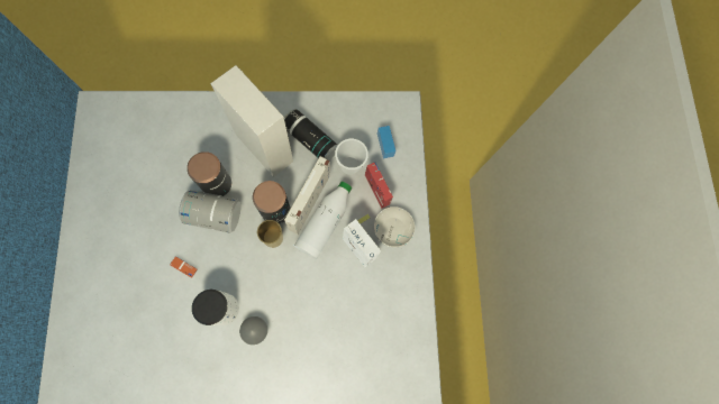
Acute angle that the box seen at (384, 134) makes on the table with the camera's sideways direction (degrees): 77
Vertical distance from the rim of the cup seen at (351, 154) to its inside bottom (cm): 7.2
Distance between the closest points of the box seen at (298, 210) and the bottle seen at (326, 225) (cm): 0.9
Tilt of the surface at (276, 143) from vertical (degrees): 0
